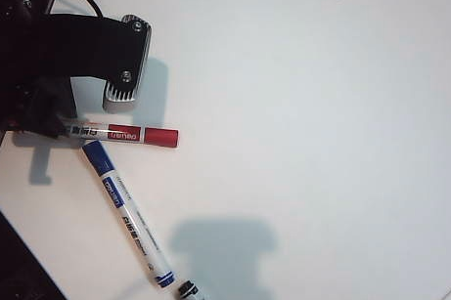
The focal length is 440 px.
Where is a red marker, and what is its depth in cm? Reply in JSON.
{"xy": [82, 130], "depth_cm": 40.4}
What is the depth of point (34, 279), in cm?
92.6
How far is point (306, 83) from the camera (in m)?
0.46
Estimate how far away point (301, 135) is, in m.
0.45
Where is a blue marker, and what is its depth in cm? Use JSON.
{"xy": [95, 152], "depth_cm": 39.8}
